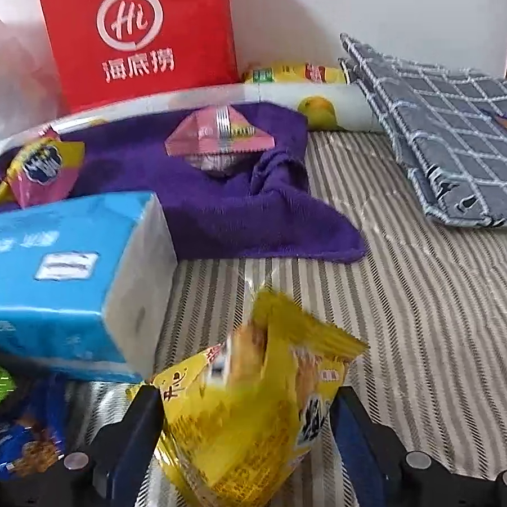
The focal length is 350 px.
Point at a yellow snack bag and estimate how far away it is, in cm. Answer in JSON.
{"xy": [246, 407], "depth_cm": 9.7}
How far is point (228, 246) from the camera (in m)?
0.203
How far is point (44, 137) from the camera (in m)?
0.250
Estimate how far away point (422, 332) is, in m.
0.165
